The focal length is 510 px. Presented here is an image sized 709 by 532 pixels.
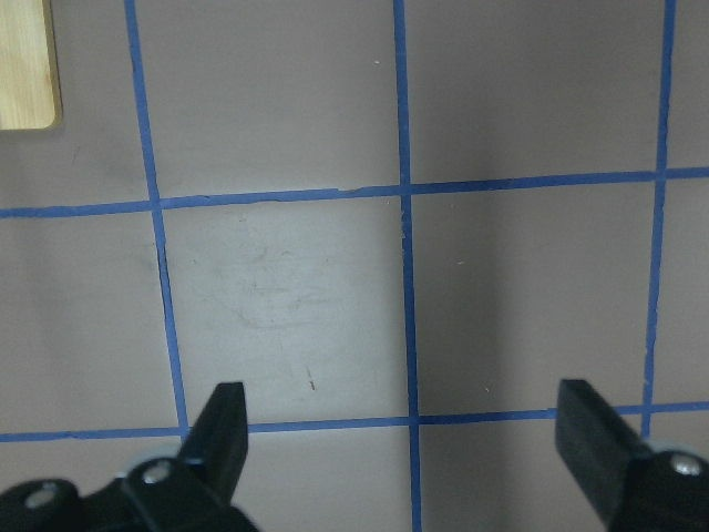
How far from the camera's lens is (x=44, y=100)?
45.5cm

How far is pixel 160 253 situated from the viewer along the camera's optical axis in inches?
19.44

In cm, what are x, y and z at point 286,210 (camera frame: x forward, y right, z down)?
(48.7, -6.7, -5.5)

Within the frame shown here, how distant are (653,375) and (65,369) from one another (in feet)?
1.911

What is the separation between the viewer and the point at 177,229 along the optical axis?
490 mm

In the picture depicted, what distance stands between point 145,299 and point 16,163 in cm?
17.2

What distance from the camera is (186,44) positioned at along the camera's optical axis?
1.513 feet

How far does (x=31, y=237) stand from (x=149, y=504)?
0.491 meters

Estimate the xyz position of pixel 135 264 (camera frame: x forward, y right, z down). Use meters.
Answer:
(0.495, -0.214, -0.004)

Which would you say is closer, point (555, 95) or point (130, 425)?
point (555, 95)

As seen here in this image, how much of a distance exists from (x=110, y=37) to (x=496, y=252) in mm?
406

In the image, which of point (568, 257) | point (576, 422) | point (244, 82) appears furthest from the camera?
point (568, 257)

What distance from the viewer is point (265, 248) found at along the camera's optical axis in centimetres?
49.3

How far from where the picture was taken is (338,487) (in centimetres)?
52.5

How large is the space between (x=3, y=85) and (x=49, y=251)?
0.151m

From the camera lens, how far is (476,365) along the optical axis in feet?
1.669

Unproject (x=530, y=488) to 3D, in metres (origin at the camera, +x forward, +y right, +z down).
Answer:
(0.523, 0.176, 0.224)

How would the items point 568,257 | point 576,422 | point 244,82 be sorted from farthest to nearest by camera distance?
1. point 568,257
2. point 244,82
3. point 576,422

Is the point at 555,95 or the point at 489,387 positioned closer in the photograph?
the point at 555,95

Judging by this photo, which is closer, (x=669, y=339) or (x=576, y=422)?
(x=576, y=422)

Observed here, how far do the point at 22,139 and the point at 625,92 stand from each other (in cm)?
56.2

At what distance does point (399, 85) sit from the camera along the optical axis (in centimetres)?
47.0

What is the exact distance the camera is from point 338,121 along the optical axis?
0.473m
